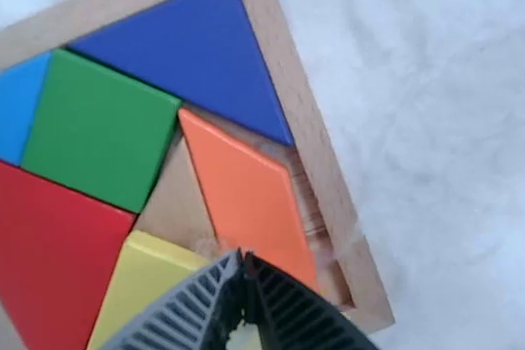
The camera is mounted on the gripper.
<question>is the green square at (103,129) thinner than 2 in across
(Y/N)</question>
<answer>Y</answer>
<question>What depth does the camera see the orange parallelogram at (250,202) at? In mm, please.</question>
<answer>The camera is 130 mm from the orange parallelogram at (250,202).</answer>
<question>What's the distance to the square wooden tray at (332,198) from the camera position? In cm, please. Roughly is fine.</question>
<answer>Around 13 cm.</answer>
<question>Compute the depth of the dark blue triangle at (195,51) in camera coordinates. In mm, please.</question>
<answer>That's 122 mm.</answer>
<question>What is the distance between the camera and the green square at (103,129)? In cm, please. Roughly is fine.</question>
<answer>Maybe 12 cm.</answer>
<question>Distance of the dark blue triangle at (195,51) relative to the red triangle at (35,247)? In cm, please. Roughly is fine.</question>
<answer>Close to 8 cm.</answer>
